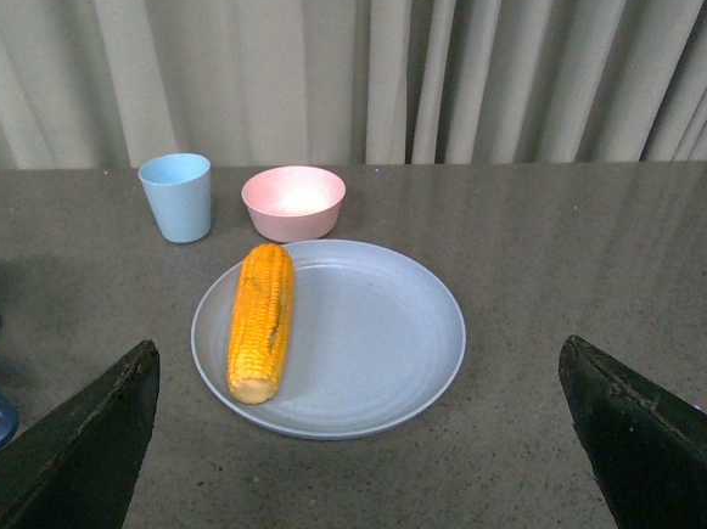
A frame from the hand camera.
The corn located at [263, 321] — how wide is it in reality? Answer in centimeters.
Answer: 4.6 centimeters
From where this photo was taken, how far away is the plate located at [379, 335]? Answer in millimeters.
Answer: 417 millimeters
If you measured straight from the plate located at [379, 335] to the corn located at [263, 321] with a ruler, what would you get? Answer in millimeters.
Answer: 106 millimeters
